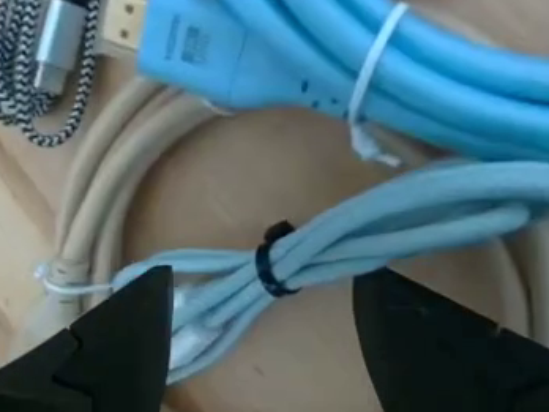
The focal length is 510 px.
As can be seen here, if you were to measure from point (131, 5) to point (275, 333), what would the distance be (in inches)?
3.45

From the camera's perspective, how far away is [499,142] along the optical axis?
8.4 centimetres

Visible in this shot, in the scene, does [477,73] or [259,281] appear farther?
[259,281]

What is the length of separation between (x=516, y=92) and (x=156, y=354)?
7.0cm

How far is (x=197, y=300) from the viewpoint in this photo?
11.9 cm

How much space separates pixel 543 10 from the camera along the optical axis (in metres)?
0.104

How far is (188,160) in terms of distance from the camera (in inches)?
5.33

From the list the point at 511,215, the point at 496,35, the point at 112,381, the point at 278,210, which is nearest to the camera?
the point at 112,381

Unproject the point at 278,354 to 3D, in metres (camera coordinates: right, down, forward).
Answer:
(0.001, 0.039, 0.137)

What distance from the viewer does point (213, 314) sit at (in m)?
0.119

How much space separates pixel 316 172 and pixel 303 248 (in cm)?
2.8

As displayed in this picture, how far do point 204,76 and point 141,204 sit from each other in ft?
0.187

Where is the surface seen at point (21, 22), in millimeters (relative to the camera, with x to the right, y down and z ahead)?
(-70, -50, 131)

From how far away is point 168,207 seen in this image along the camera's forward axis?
140 mm

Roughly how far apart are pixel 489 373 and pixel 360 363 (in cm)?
6.6

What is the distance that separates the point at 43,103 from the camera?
136mm

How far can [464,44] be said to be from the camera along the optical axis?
0.081 meters

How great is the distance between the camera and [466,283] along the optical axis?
11.7cm

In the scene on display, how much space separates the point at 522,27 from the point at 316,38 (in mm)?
46

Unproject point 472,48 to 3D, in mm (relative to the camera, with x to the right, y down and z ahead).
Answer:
(30, -24, 81)

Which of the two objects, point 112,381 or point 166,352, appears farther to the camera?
point 166,352

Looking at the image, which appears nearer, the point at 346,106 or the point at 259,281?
the point at 346,106

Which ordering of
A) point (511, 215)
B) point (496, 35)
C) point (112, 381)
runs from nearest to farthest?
point (112, 381) → point (511, 215) → point (496, 35)
